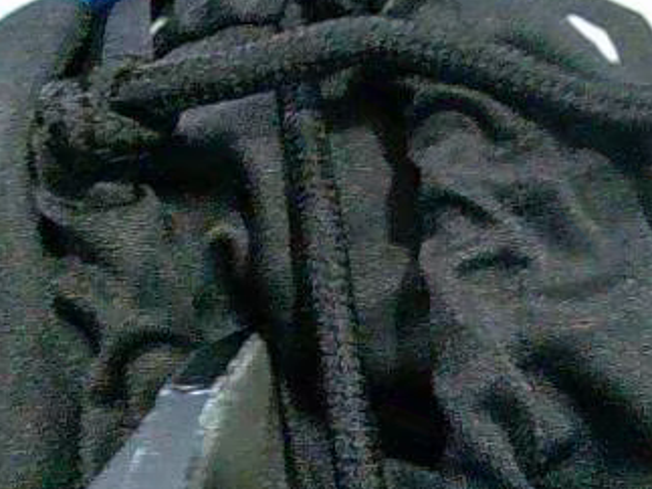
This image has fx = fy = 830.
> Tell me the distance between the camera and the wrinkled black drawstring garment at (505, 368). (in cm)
8.7
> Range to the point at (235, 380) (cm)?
9.1
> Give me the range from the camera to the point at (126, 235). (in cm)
10.4
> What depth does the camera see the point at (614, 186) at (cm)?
9.7
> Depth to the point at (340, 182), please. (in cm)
10.2
